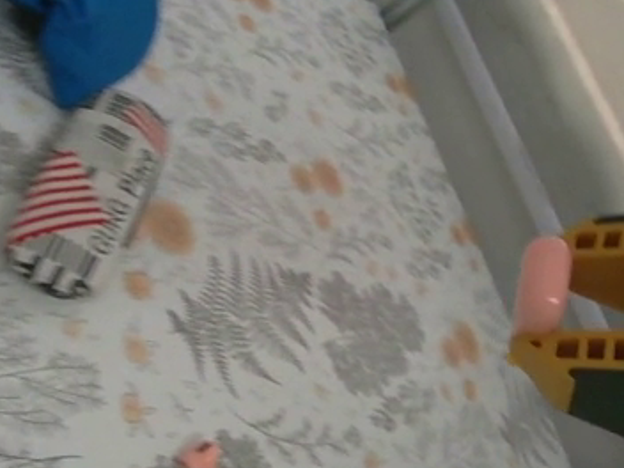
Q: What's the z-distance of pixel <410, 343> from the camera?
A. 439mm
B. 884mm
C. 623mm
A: C
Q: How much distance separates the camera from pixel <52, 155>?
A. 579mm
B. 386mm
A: B
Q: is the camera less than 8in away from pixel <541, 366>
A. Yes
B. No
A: B
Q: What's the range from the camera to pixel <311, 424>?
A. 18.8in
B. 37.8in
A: A
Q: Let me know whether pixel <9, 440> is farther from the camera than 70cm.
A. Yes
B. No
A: B
